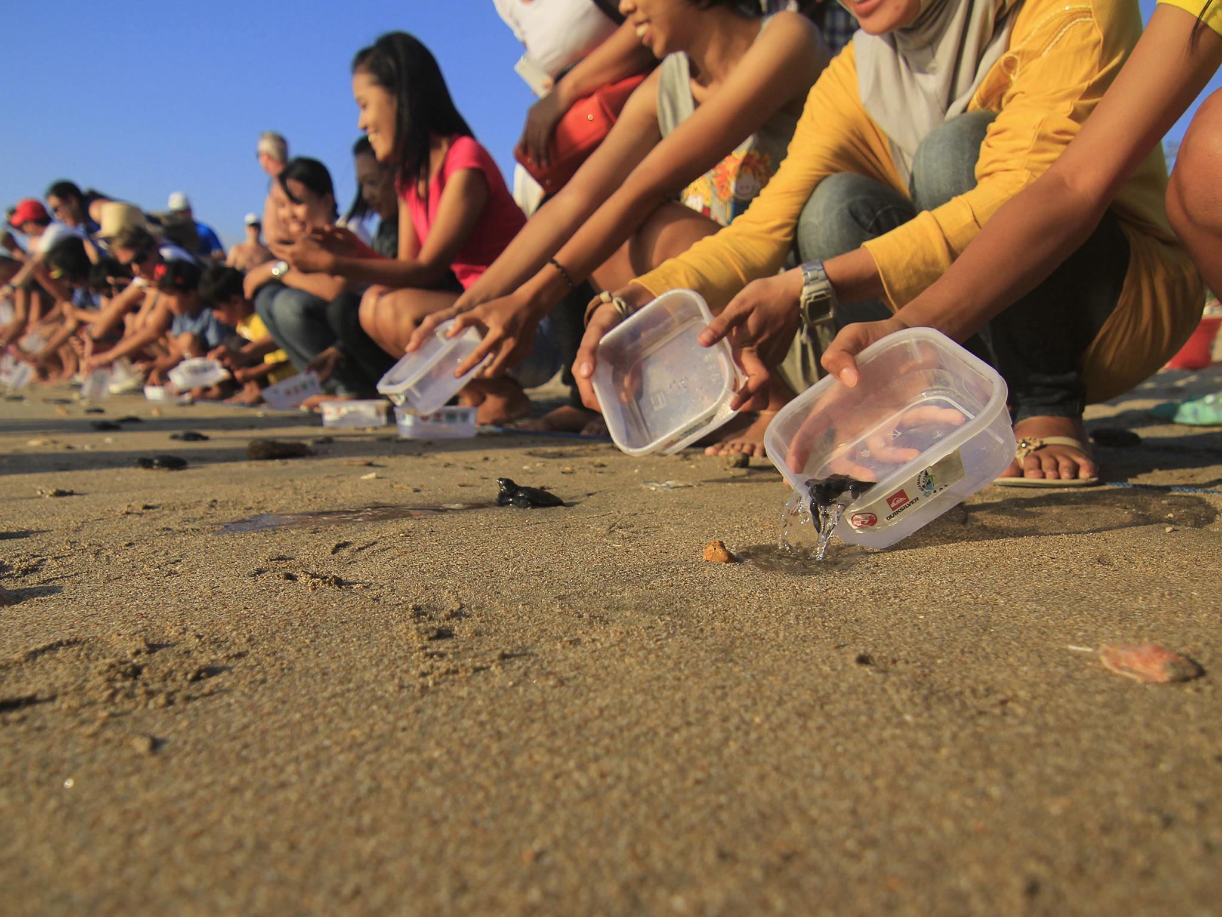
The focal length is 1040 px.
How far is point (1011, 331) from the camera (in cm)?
98.9
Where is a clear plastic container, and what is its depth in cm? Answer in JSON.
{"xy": [898, 436], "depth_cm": 78.0}
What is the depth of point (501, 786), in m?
0.465
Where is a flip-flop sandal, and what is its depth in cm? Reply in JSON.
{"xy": [1046, 482], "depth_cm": 88.7}
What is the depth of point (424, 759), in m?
0.481
